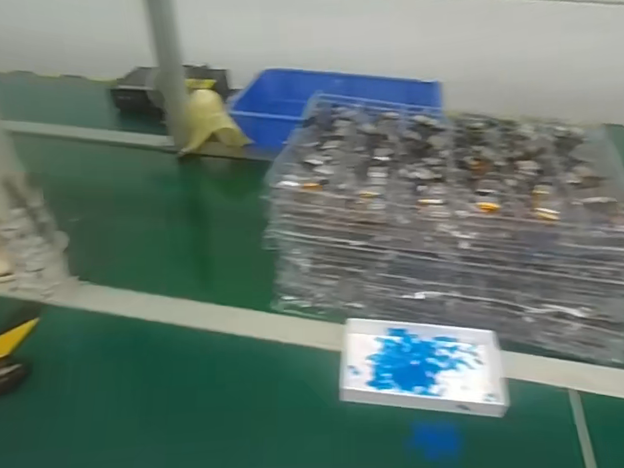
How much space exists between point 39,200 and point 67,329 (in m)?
0.181

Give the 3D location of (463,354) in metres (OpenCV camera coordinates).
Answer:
(0.185, 0.147, 0.570)

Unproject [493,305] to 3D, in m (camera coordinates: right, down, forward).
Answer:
(0.224, 0.087, 0.574)

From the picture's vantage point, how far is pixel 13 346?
595 millimetres

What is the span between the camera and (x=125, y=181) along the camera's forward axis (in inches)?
36.24

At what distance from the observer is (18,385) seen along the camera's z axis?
58.8cm

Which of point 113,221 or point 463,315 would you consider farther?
point 113,221

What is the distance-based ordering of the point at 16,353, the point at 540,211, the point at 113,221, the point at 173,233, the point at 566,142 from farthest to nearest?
the point at 173,233 → the point at 113,221 → the point at 566,142 → the point at 16,353 → the point at 540,211

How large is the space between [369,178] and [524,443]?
34.2cm

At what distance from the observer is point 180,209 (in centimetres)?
103.6

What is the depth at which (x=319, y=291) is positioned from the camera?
0.638 m

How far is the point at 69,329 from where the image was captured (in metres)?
0.648

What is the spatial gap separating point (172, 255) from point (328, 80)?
22.95 inches

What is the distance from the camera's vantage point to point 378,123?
2.329 feet

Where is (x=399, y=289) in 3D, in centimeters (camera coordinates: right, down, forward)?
(11.2, 7.0, 60.1)

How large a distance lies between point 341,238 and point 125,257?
56.0cm

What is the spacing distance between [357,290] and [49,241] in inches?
15.76

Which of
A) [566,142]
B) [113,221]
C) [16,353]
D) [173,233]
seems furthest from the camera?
[173,233]

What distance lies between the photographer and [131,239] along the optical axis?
0.960m

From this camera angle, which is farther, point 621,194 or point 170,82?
point 170,82

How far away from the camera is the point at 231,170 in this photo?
1.089 m

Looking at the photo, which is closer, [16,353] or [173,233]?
[16,353]

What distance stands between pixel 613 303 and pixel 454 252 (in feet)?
0.653
